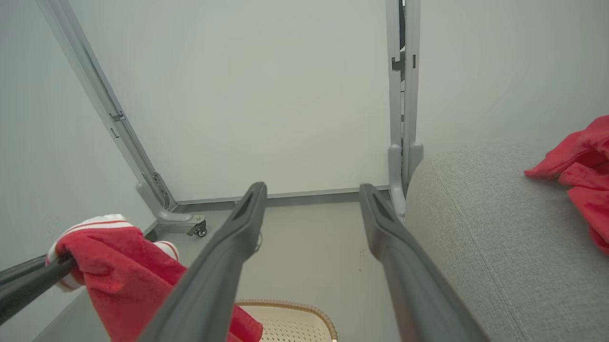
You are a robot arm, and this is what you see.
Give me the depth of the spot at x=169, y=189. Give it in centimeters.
~102.9 cm
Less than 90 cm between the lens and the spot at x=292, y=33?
Yes
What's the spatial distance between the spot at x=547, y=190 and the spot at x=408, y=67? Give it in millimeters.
~485 mm
